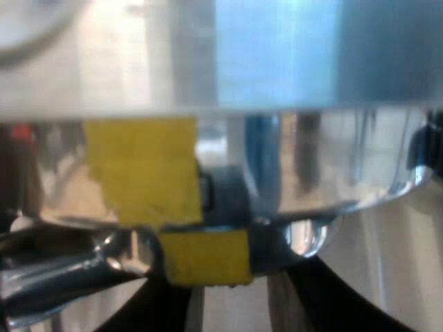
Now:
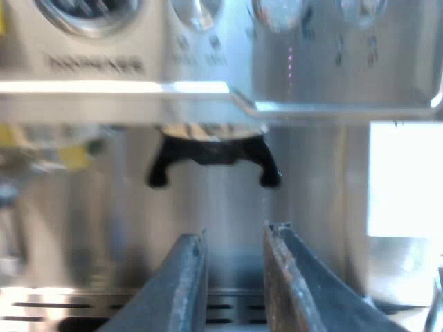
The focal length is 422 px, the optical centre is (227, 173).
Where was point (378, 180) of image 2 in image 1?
out of view
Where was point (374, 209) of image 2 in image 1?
out of view
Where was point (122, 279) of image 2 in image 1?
out of view
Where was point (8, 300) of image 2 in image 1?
out of view
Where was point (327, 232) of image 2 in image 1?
out of view
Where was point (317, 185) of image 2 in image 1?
out of view
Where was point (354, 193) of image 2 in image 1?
out of view
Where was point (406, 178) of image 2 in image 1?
out of view
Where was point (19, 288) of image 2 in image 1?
out of view
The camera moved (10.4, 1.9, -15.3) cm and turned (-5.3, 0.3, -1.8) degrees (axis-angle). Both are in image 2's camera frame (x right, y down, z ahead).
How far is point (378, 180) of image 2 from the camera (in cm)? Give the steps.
Same point in image 1: out of view, so can't triangulate
Depth ≈ 32.1 cm
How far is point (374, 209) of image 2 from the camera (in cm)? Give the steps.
Same point in image 1: out of view, so can't triangulate
Depth ≈ 32.9 cm
